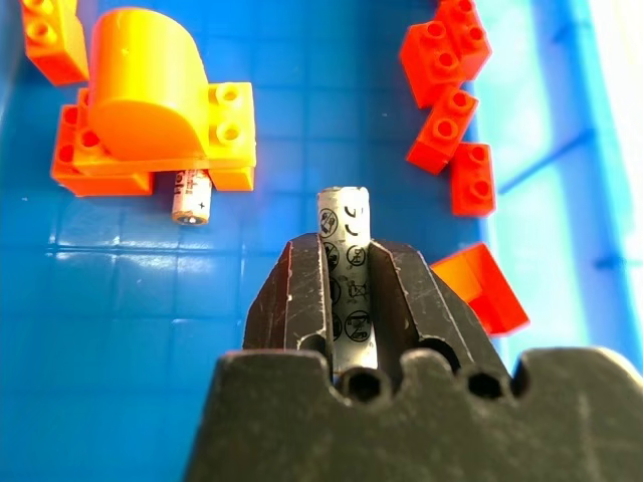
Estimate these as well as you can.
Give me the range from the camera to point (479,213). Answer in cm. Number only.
16.7
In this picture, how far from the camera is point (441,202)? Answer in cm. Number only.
17.4
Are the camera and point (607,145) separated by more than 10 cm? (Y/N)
Y
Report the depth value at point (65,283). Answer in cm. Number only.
15.1
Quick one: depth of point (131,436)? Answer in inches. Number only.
5.3
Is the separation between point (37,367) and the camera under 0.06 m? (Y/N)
N
